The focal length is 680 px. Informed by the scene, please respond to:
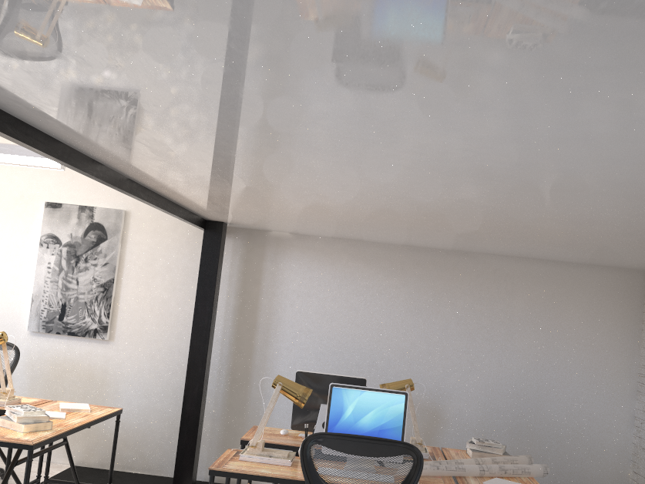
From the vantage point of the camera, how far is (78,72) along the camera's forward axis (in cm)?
208

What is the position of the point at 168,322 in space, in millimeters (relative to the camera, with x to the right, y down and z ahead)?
(-1390, 729, 6211)

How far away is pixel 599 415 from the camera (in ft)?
19.2

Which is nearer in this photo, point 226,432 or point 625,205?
point 625,205

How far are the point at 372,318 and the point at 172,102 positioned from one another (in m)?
4.07

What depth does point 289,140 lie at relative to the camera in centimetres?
262

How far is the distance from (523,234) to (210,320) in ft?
8.95

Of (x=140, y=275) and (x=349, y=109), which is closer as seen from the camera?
(x=349, y=109)

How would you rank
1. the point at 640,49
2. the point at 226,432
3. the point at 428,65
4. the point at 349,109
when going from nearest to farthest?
the point at 640,49
the point at 428,65
the point at 349,109
the point at 226,432

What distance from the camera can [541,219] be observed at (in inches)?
149

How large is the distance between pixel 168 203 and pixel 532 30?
373 cm

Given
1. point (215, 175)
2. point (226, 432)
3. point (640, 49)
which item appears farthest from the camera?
point (226, 432)

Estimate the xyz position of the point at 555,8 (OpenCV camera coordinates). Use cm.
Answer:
(44, -44, 130)

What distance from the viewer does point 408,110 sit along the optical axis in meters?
2.05

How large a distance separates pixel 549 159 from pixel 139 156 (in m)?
1.91

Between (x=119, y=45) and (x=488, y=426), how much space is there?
16.5 feet

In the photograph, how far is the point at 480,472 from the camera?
4.09 metres

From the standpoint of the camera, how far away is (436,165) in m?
2.75

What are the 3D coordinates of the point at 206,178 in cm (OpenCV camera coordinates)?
(-62, -34, 373)

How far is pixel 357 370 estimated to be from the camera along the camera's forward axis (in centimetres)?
604

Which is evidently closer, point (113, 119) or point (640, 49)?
point (640, 49)

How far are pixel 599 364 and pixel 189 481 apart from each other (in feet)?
12.0

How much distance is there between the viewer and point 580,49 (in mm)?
1463
